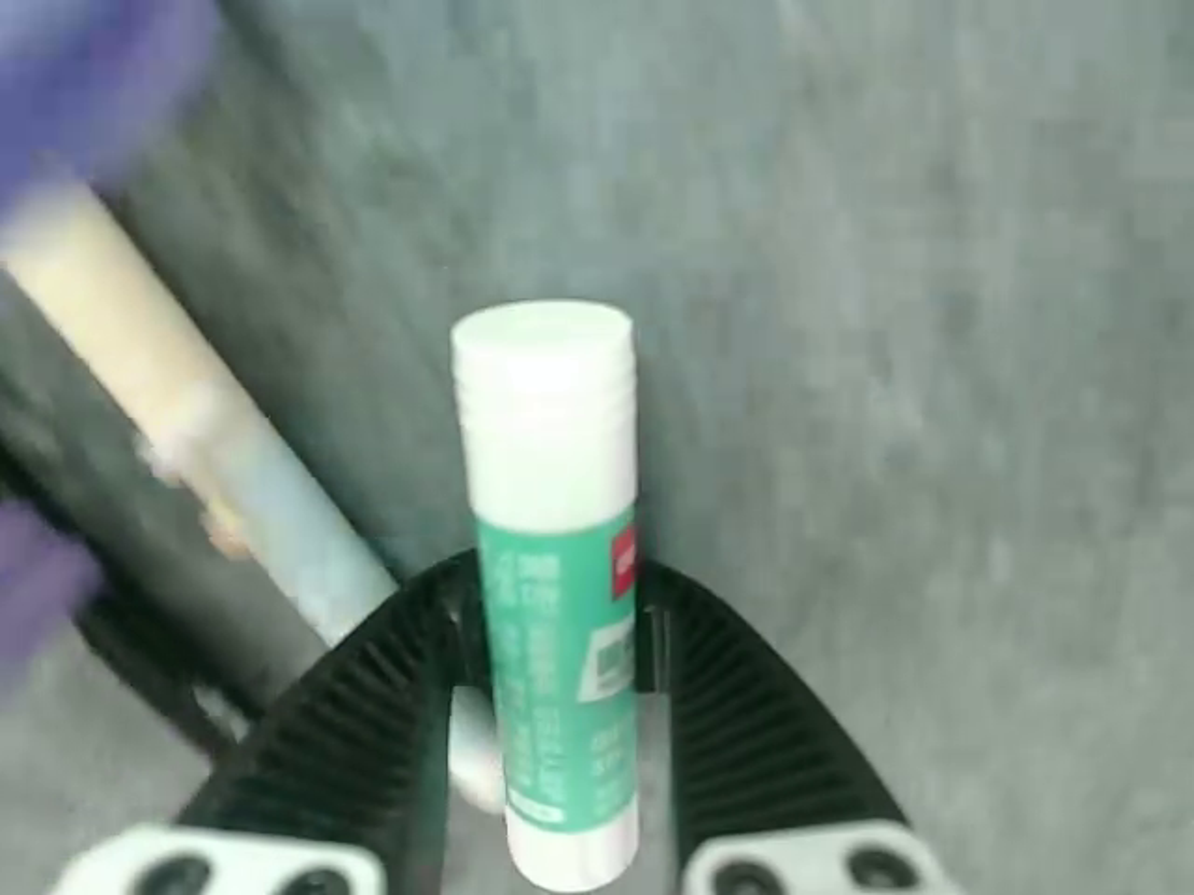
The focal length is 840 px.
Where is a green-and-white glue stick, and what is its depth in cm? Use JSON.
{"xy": [545, 618], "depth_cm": 10.4}
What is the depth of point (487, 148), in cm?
9.2
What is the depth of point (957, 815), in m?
0.143
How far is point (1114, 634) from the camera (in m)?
0.122
